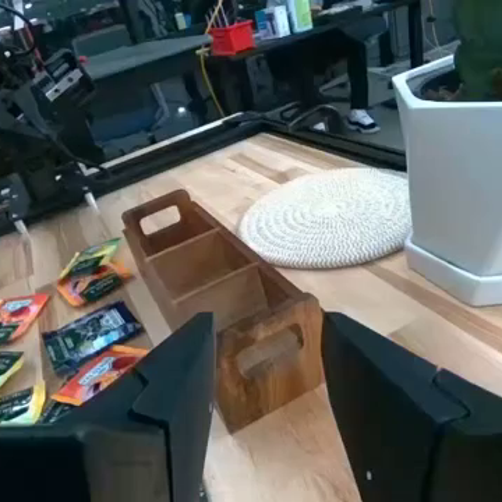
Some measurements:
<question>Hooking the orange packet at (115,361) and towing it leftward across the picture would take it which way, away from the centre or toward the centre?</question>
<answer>Away from the centre</answer>
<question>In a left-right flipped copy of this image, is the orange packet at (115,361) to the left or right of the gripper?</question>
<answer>Right</answer>
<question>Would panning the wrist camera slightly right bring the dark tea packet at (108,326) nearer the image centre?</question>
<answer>No</answer>
